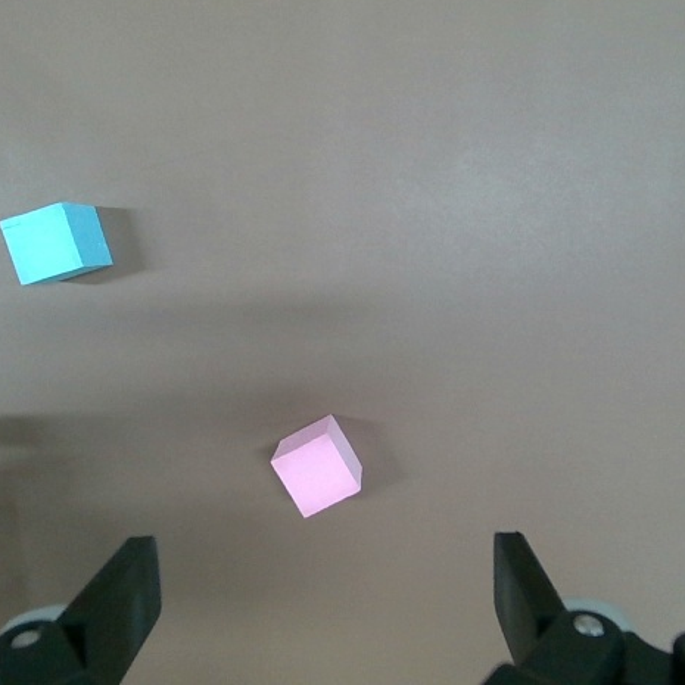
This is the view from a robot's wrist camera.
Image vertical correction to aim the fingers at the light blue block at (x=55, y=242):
up
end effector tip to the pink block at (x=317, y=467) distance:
14 in
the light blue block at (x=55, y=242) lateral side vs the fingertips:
left
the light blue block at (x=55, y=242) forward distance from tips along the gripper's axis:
14 in
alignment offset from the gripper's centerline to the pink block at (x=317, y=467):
left 1 in and down 4 in
